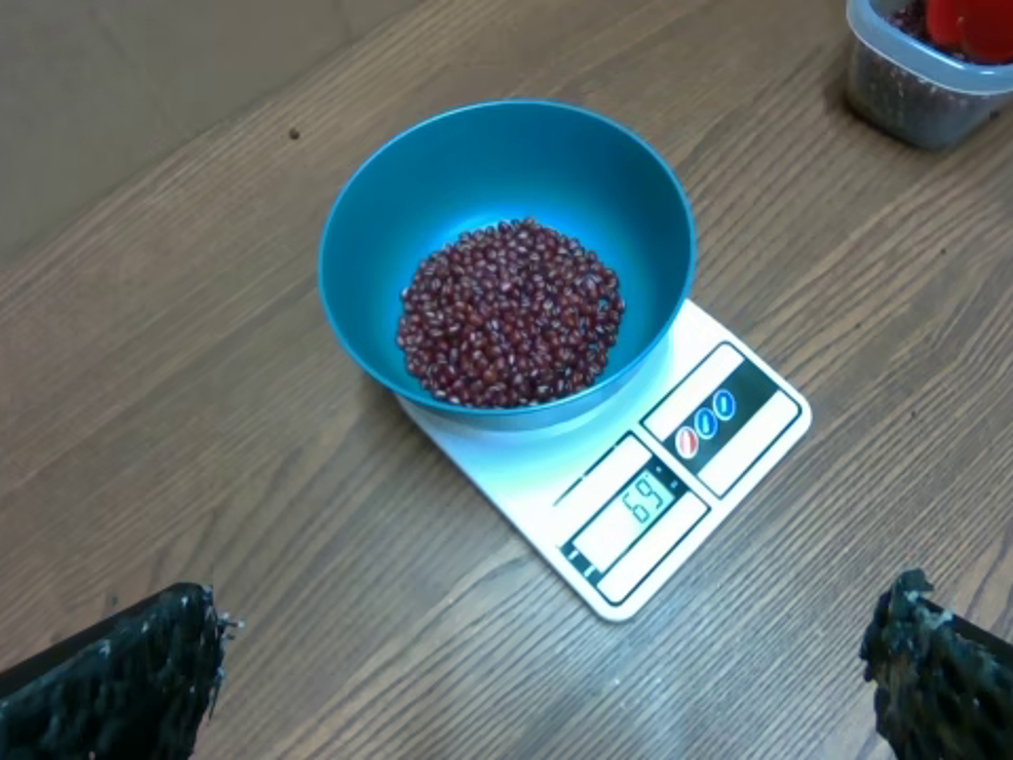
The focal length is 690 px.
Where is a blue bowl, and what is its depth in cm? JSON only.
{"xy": [364, 233], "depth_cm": 33.3}
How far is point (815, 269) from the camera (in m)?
0.41
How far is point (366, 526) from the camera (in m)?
0.35
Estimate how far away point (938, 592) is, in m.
0.33
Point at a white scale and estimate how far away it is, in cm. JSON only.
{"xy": [765, 412], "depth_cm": 35.0}
